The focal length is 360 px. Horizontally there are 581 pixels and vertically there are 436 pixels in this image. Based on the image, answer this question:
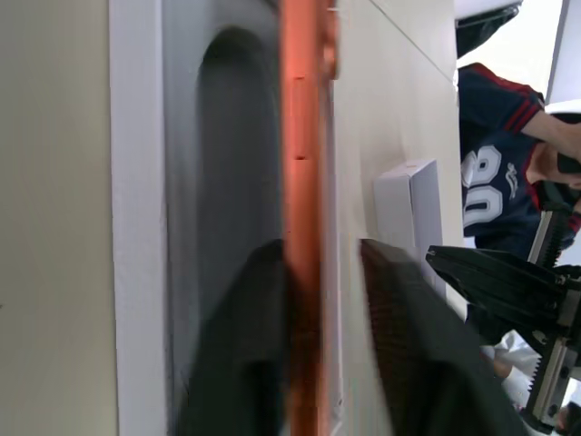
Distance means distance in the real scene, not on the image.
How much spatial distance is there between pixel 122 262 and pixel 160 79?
51mm

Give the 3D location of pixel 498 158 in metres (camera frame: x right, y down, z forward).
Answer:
(0.521, -0.154, 0.889)

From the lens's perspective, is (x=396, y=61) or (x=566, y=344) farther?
(x=396, y=61)

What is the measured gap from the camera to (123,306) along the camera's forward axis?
98 mm

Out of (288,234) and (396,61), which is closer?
(288,234)

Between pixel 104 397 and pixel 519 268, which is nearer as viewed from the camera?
pixel 104 397

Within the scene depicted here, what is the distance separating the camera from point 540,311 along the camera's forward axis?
0.185 metres

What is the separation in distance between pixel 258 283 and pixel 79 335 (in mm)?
54

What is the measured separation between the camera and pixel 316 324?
0.075 m

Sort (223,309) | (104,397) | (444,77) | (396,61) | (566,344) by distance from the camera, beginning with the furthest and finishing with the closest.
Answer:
(444,77) → (396,61) → (566,344) → (104,397) → (223,309)

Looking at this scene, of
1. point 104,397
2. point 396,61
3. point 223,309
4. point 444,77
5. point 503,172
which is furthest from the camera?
point 503,172

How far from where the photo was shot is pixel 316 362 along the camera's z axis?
76mm

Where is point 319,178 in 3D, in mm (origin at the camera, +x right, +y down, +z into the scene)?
(6, -9, 80)

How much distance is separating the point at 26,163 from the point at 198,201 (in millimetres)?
41

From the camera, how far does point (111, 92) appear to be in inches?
3.80

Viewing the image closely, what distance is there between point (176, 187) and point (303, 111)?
0.138 feet

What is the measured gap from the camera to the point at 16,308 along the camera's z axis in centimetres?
8.1

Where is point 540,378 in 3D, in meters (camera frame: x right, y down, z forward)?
(0.131, 0.083, 0.186)

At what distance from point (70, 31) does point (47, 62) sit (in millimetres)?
11

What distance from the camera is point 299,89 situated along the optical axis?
0.080m

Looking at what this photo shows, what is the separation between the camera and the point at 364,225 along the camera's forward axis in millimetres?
254

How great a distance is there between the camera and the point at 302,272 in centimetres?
7.7

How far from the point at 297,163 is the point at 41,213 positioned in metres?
0.062
